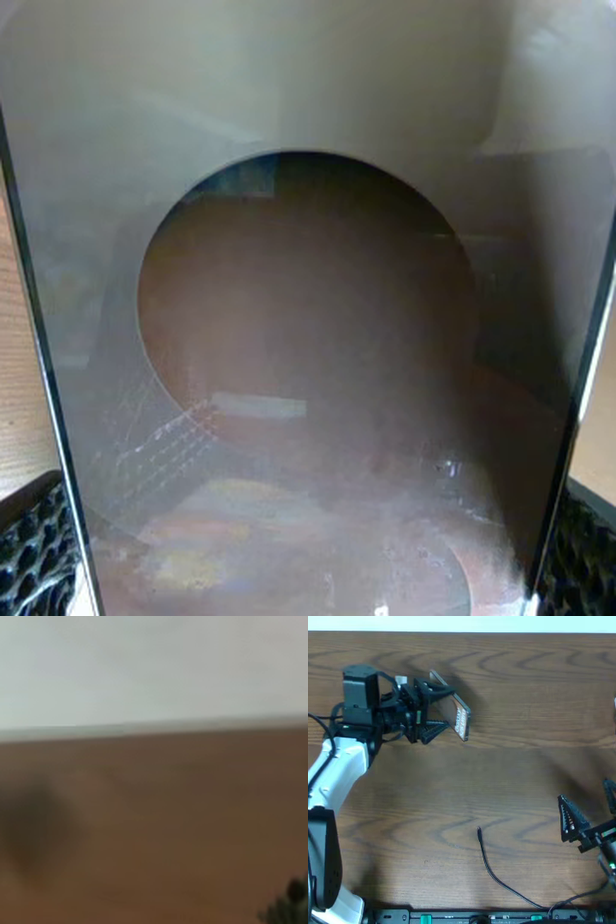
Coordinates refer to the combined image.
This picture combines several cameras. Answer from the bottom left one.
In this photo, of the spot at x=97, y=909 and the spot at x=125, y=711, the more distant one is the spot at x=125, y=711.
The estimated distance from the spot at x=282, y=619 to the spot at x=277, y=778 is 18.4 centimeters.
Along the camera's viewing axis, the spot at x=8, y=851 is 48.3 centimeters out.
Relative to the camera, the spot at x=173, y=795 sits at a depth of 52.9 centimeters.
